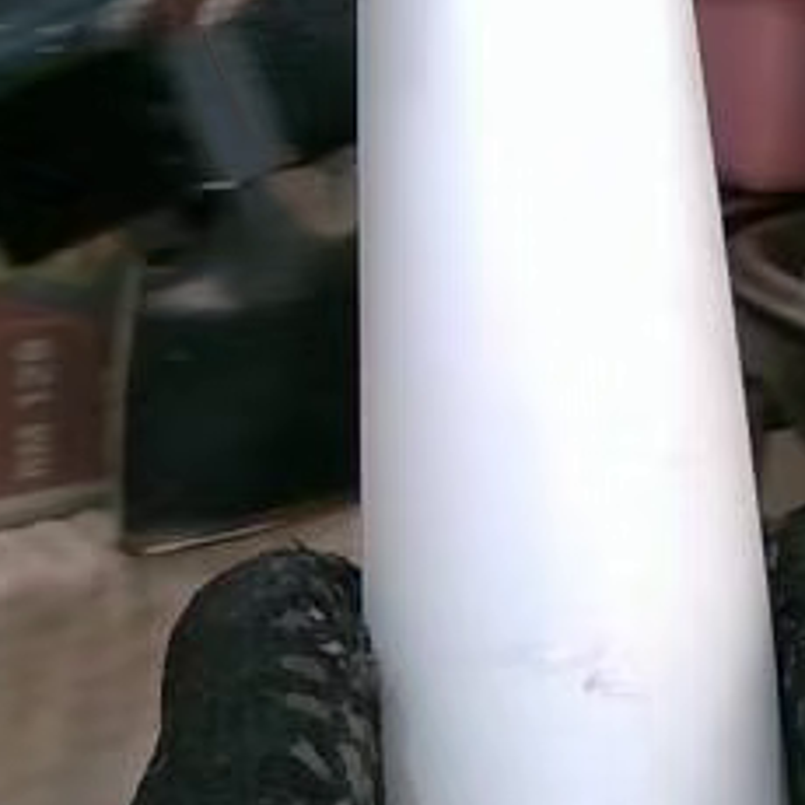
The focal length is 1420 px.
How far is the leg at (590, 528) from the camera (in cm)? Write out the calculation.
Real span ≈ 2.4 cm
Endpoints: (366, 535), (758, 523)
Span in the image = √((758 − 366)² + (535 − 523)²) = 392 px
Depth = focal length × real span / span in the image = 1420 × 2.4 / 392 = 8.7 cm
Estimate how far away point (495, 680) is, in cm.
8.0
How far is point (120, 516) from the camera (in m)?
0.49
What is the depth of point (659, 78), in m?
0.10
